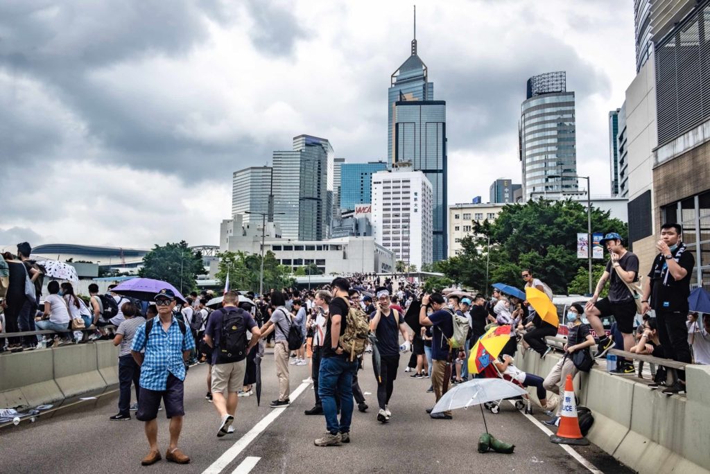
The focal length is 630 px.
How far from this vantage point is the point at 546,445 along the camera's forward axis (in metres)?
7.73

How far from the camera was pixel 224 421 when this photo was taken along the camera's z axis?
7.56 meters

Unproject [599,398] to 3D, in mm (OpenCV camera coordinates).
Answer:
(3242, 2139, 8406)

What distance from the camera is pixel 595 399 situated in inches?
337

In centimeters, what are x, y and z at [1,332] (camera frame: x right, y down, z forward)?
(-548, 149, 984)

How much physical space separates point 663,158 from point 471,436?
1191 inches

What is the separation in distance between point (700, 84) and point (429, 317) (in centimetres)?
2645

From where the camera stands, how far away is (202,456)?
673 centimetres

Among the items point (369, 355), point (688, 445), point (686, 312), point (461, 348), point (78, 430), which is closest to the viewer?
point (688, 445)

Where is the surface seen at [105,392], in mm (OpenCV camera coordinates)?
(-4789, 2982, 12141)

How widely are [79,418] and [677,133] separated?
32.9 meters

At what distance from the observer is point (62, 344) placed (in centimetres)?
1195

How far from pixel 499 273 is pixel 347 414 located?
47.9 meters

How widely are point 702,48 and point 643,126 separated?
11396 mm

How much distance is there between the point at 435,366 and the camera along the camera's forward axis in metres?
10.0

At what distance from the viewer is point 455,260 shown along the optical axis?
6662cm

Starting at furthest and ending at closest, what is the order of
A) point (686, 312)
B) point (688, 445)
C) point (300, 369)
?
point (300, 369), point (686, 312), point (688, 445)

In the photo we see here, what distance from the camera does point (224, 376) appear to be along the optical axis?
8094 millimetres

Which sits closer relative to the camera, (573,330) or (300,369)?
(573,330)

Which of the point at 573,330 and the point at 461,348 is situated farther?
the point at 461,348

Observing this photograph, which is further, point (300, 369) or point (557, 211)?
point (557, 211)

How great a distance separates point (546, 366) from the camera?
461 inches

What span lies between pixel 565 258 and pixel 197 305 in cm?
3914
